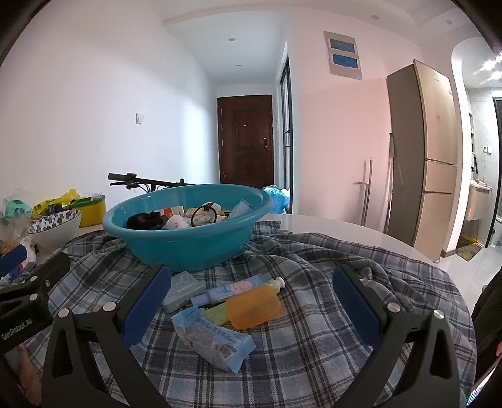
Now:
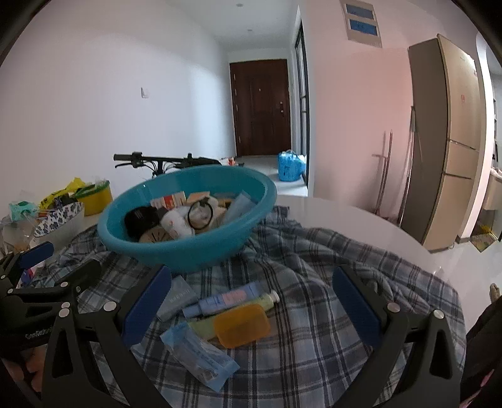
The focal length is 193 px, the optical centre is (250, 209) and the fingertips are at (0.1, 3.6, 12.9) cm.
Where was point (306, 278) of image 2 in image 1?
[306, 266]
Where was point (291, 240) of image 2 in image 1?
[287, 244]
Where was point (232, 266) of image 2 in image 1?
[234, 265]
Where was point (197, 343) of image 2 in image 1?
[211, 323]
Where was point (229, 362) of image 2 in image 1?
[247, 337]
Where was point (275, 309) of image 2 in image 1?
[282, 293]
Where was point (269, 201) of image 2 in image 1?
[266, 206]
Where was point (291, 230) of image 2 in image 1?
[285, 237]
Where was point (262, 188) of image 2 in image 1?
[259, 198]
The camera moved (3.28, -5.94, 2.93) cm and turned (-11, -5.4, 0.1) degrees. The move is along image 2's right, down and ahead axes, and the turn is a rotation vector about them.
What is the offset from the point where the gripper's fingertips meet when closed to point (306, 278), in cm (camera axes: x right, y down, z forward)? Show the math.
In image 1: (306, 266)
Lens distortion: small
Corrected for the turn = (306, 266) rotated by (11, 5.4, -0.1) degrees = (324, 228)
Parallax in y = 228 - 278 = -50 px
Pixels from centre = 228 - 209 = 19 px
Depth = (focal length * move down - pixels from centre * move ahead) / parallax = (193 * (-5.94) - 19 * 2.93) / (-50) = (-1146.42 - 55.67) / (-50) = -1202.09 / (-50) = 24.0 cm
Right of the camera ≈ 7.5 cm
Down from the camera ≈ 9.2 cm
From the fingertips = (right, down, depth) - fingertips = (7.5, 9.2, 24.0) - (0.1, 3.6, 12.9) = (7.4, 5.6, 11.1) cm
Between the fingers? no
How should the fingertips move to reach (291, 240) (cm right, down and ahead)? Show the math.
In image 1: (287, 244)
Lens distortion: small
Corrected for the turn = (287, 244) rotated by (11, 5.4, -0.1) degrees = (306, 207)
Parallax in y = 207 - 240 = -33 px
Pixels from centre = 207 - 209 = -2 px
Depth = (focal length * move down - pixels from centre * move ahead) / parallax = (193 * (-5.94) - (-2) * 2.93) / (-33) = (-1146.42 - (-5.86)) / (-33) = -1140.56 / (-33) = 34.6 cm
Right of the camera ≈ 7.6 cm
Down from the camera ≈ 5.6 cm
From the fingertips = (right, down, depth) - fingertips = (7.6, 5.6, 34.6) - (0.1, 3.6, 12.9) = (7.5, 2.0, 21.7) cm
Between the fingers? no
